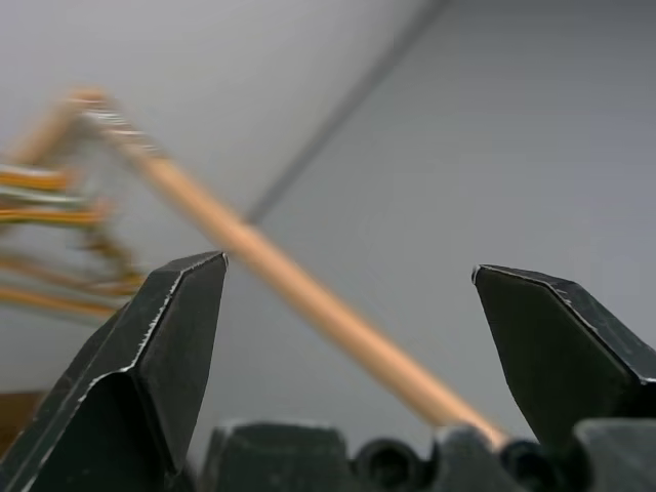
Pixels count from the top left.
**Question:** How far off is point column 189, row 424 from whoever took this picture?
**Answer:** About 3.0 inches

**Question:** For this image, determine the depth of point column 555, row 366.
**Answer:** About 2.9 inches

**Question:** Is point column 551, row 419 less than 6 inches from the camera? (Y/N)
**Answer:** Y

